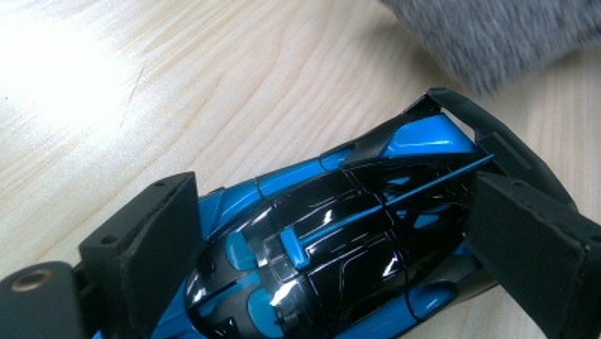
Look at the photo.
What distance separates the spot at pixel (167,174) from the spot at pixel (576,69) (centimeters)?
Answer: The spot at pixel (167,174) and the spot at pixel (576,69) are 23.1 cm apart.
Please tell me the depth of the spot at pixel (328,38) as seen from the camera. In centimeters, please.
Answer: Seen from the camera, the spot at pixel (328,38) lies at a depth of 19.2 cm.
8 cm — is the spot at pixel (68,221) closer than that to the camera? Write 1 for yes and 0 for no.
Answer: 0
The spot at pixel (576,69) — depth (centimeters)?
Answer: In camera coordinates, the spot at pixel (576,69) has a depth of 18.8 cm.
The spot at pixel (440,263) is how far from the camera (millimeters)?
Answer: In camera coordinates, the spot at pixel (440,263) has a depth of 94 mm.
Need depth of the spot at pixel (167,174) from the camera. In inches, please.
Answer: Relative to the camera, the spot at pixel (167,174) sits at a depth of 5.4 in.
